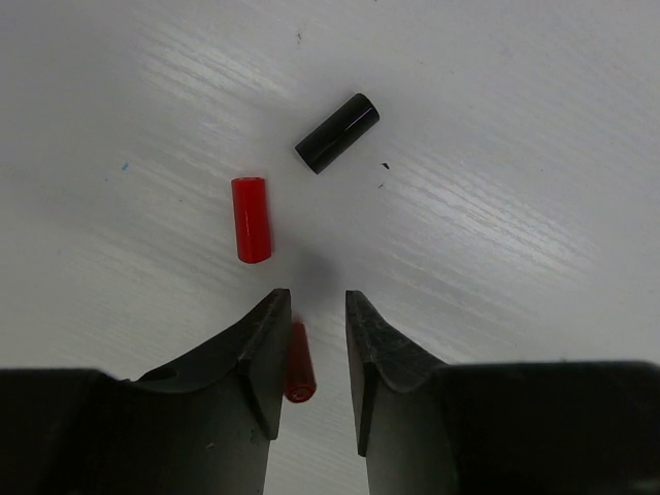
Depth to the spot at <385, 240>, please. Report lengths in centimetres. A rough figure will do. 16cm from the camera.
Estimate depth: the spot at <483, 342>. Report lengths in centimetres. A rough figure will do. Roughly 17cm from the viewpoint.
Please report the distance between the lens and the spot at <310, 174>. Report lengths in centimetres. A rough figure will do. Somewhere near 15cm.
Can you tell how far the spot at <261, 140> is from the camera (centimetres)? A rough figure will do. Maybe 14cm.
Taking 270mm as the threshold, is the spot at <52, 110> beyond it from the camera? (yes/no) no
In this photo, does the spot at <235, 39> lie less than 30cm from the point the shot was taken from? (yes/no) yes
